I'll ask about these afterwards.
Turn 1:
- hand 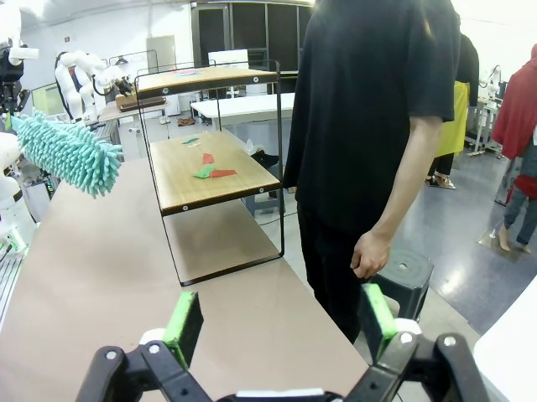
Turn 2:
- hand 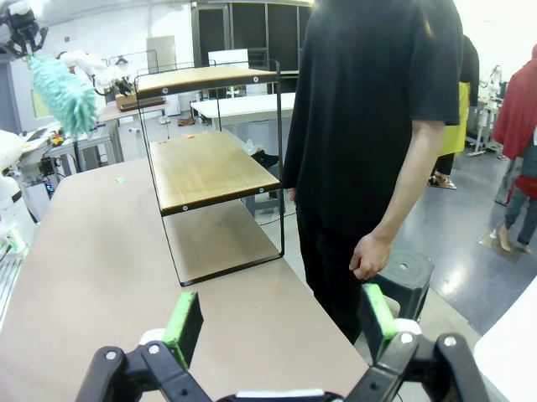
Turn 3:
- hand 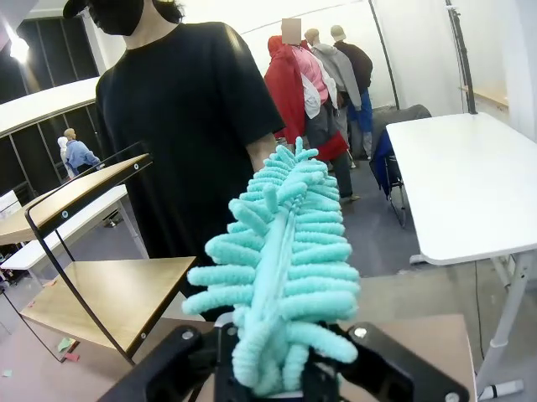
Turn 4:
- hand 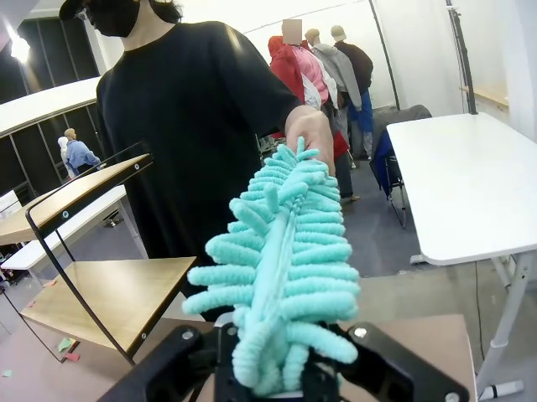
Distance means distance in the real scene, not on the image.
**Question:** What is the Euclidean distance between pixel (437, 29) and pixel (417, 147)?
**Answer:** 275.9 cm

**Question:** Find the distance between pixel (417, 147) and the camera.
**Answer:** 105.7 cm

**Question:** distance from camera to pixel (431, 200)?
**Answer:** 69.5 cm

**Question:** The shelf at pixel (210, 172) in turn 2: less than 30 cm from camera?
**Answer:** no

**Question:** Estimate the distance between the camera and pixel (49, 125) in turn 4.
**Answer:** 588.7 cm

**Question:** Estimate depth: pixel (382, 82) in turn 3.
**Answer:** 488.5 cm

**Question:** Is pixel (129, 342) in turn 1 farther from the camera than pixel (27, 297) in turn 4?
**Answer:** no

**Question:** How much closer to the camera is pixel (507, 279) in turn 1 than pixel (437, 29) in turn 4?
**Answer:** 116.4 cm

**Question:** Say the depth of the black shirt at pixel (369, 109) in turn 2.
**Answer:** 53.3 cm

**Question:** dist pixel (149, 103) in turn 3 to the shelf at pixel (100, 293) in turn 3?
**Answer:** 38.6 cm

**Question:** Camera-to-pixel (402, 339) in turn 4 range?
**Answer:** 38.9 cm

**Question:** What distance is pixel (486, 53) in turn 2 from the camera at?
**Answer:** 366.4 cm

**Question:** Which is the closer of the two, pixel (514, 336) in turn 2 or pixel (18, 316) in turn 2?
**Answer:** pixel (514, 336) in turn 2

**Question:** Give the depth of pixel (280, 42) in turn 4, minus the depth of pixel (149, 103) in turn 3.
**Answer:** 181.3 cm

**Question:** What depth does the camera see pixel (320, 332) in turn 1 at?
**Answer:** 42.5 cm

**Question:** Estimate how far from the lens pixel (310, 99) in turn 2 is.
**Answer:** 66.7 cm

